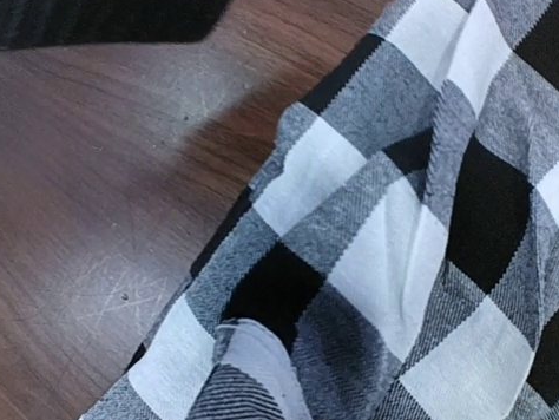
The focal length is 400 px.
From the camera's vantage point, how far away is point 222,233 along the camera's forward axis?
0.465ft

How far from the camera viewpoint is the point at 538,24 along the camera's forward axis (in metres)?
0.11

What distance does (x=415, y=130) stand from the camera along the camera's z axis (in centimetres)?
12.8

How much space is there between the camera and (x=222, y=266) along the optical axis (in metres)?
0.13

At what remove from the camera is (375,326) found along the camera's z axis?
0.366ft

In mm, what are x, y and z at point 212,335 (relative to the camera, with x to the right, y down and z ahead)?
(-22, 41, 125)

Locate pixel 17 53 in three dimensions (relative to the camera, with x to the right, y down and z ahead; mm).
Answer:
(-156, -95, 192)

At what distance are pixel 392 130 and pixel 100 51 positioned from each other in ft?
0.48

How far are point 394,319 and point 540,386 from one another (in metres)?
0.06

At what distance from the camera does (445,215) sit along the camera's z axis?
11.5cm

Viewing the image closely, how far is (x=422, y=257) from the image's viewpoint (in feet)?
0.37

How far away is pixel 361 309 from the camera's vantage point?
0.373 feet

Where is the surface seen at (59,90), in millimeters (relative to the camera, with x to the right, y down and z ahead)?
(-114, -63, 180)

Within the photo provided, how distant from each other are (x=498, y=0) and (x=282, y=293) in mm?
131

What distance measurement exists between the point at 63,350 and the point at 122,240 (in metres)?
0.07

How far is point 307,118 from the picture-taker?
129 mm

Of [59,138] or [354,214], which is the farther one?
[59,138]

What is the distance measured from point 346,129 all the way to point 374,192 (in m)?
0.02

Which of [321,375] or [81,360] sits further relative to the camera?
[81,360]

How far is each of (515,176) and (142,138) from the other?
0.15m
